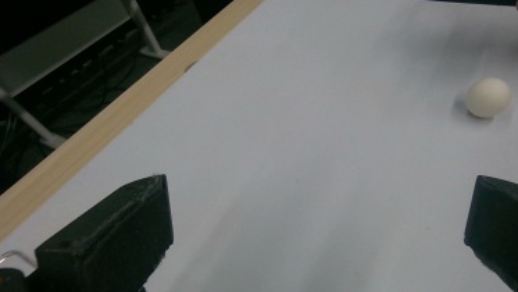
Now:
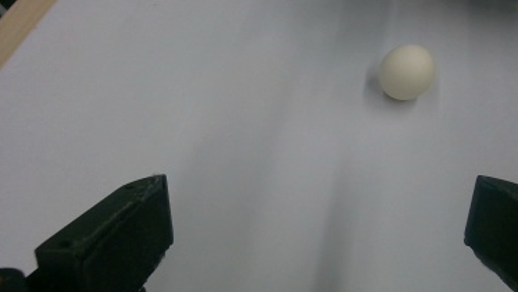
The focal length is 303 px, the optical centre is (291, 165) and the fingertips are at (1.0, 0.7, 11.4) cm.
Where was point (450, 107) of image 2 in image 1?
out of view
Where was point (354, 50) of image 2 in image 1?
[447, 82]
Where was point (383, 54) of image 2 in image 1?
[471, 84]
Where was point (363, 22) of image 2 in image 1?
[456, 64]
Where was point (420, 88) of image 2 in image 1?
[497, 108]
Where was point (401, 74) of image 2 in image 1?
[482, 98]
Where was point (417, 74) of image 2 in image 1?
[495, 98]
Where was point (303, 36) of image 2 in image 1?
[409, 68]
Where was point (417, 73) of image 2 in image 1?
[495, 97]
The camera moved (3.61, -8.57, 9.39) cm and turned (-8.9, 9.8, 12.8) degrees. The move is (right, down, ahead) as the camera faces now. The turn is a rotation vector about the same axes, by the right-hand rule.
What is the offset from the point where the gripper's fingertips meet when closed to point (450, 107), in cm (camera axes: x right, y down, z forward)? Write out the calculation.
Match in image 1: out of view, so can't triangulate
Estimated depth: about 23.2 cm
Right of the camera = (x - centre x) * depth / focal length = (450 - 291) * 23.2 / 303 = 12.2 cm
Down from the camera = (y - centre y) * depth / focal length = (107 - 165) * 23.2 / 303 = -4.4 cm
Offset = (right, down, depth) - fingertips = (12.2, -4.4, 23.2) - (1.0, 0.7, 11.4) = (11.2, -5.1, 11.8) cm
Between the fingers? no
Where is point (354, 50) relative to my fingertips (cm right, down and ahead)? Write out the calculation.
Match in image 1: (447, 82)
Lens distortion: small
Without the rotation = (447, 82) rotated by (8.9, -9.8, -12.8) degrees = (367, 9)
Shift in y = 9 - 50 = -41 px
Pixels from centre = 9 - 165 = -156 px
Depth = (focal length * move down - pixels from centre * move ahead) / shift = (303 * (-8.57) - (-156) * 9.39) / (-41) = (-2596.71 - (-1464.84)) / (-41) = -1131.87 / (-41) = 27.6 cm
Right of the camera = (x - centre x) * depth / focal length = (354 - 291) * 27.6 / 303 = 5.7 cm
Down from the camera = (y - centre y) * depth / focal length = (50 - 165) * 27.6 / 303 = -10.5 cm
Offset = (right, down, depth) - fingertips = (5.7, -10.5, 27.6) - (1.0, 0.7, 11.4) = (4.7, -11.2, 16.2) cm
Between the fingers? no
